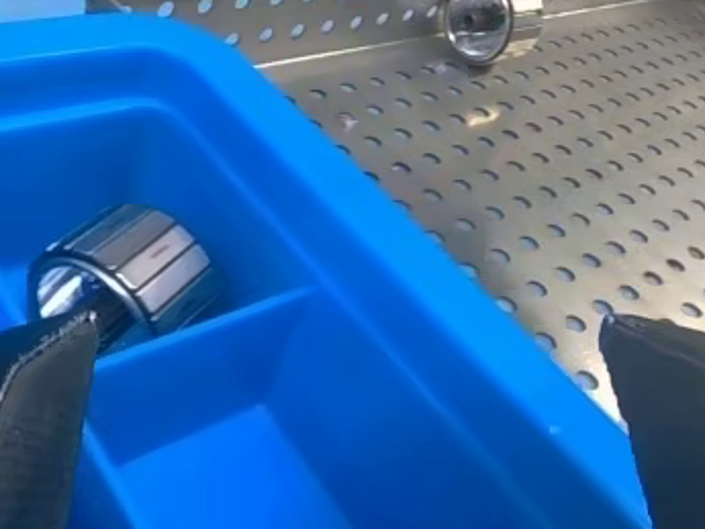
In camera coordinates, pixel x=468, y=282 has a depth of 6 inches.
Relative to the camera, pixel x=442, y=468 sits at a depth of 6 inches.
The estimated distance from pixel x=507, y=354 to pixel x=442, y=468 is 1 inch.
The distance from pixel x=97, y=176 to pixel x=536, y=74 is 9 inches.
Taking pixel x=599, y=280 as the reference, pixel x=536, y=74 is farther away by 4 inches.
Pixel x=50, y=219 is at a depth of 7 inches.
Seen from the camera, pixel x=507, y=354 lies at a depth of 5 inches.
